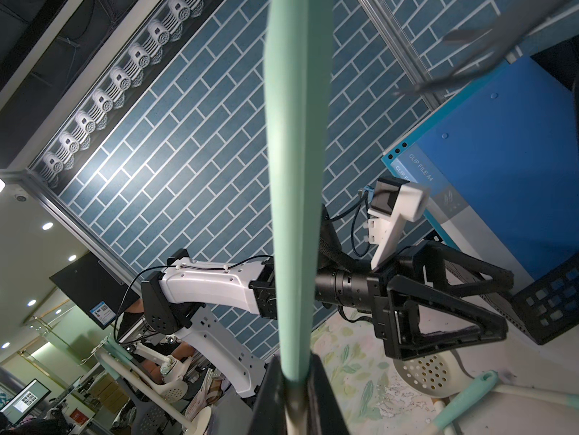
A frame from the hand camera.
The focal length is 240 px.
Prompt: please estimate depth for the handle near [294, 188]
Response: 0.051 m

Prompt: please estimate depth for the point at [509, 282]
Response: 0.236 m

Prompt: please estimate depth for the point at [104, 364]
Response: 0.701 m

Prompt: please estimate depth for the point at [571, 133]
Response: 0.352 m

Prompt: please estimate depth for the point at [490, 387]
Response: 0.333 m

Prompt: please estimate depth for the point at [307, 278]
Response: 0.061 m

